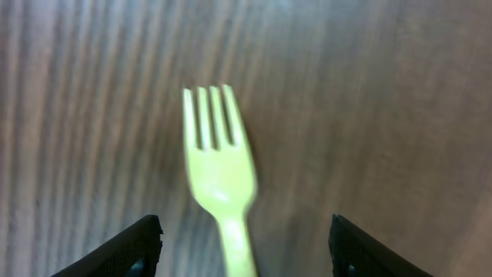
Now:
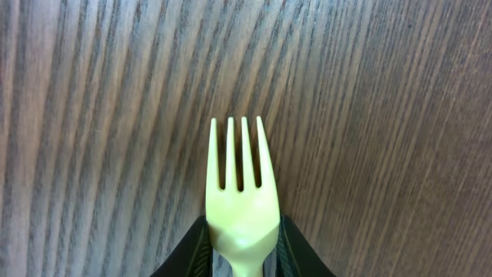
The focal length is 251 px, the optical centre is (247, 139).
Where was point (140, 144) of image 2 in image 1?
[135, 111]
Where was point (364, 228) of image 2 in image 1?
[335, 182]
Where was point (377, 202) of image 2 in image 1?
[344, 158]
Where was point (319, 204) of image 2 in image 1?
[294, 161]
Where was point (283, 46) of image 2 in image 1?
[257, 21]
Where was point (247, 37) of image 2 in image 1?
[226, 13]
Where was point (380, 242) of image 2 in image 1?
[349, 194]
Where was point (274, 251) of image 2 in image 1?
[256, 203]
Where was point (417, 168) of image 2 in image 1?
[376, 126]
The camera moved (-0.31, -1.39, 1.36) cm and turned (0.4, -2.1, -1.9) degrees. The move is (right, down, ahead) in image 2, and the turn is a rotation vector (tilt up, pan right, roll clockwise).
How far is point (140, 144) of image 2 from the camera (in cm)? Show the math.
Match in image 1: (135, 111)
Lens distortion: small
With the camera's turn undone = (135, 111) rotated by (-0.4, 2.1, 1.9) degrees = (147, 110)
Shift in y = 110 - 144 = -34 px
Pixels from centre = 110 - 139 = -29 px
Depth = (focal length * move down - pixels from centre * move ahead) / shift = (251 * (-1.39) - (-29) * 1.36) / (-34) = (-348.89 - (-39.44)) / (-34) = -309.45 / (-34) = 9.1 cm
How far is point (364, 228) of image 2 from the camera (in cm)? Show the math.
Match in image 1: (335, 182)
Lens distortion: small
With the camera's turn undone = (335, 182) rotated by (-0.4, 2.1, 1.9) degrees = (344, 187)
Shift in y = 187 - 228 = -41 px
Pixels from centre = 187 - 139 = 48 px
Depth = (focal length * move down - pixels from centre * move ahead) / shift = (251 * (-1.39) - 48 * 1.36) / (-41) = (-348.89 - 65.28) / (-41) = -414.17 / (-41) = 10.1 cm
